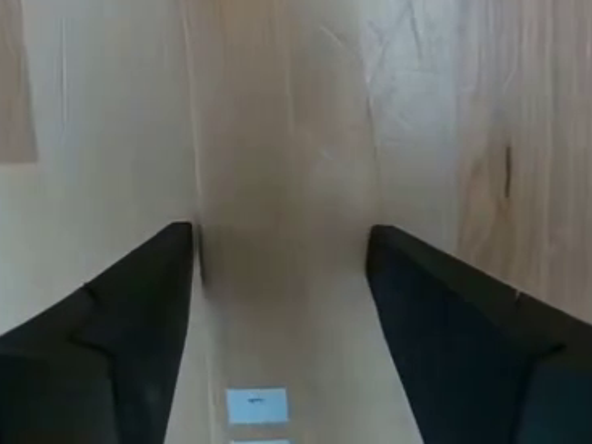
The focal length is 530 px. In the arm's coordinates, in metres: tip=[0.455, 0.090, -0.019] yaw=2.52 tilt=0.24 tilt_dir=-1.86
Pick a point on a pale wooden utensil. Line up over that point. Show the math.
Pale wooden utensil: pixel (266, 154)
Going straight down, the gripper lands at: (285, 244)
Offset right in the image: about -0.004 m
Offset up in the image: about 0.021 m
Image right, in the arm's axes = (cos(yaw), sin(yaw)) = (cos(2.52), sin(2.52)) = (-0.813, 0.582)
Image up, in the arm's axes = (-sin(yaw), cos(yaw)) = (-0.582, -0.813)
Move = offset right * image right + offset up * image up = -0.004 * (-0.813, 0.582) + 0.021 * (-0.582, -0.813) = (-0.009, -0.019) m
Target = tip + move = (0.455, 0.090) + (-0.009, -0.019) = (0.446, 0.071) m
Distance to move = sqrt((-0.009)^2 + (-0.019)^2) = 0.021 m
Lined up already (within 0.02 m)? 0.021 >= 0.02, so no
